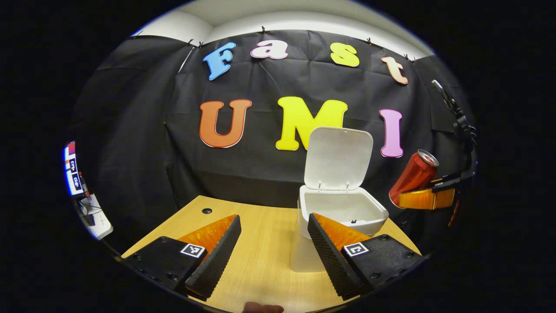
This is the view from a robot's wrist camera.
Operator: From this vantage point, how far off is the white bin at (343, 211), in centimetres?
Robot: 36.7 cm.
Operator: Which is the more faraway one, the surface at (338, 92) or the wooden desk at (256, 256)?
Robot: The surface at (338, 92).
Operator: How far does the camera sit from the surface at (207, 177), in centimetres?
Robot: 68.5 cm.
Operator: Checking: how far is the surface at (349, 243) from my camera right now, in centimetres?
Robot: 7.5 cm.
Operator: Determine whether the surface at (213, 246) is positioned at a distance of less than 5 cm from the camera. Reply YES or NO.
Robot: NO.
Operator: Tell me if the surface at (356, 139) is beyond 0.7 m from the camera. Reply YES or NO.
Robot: NO.
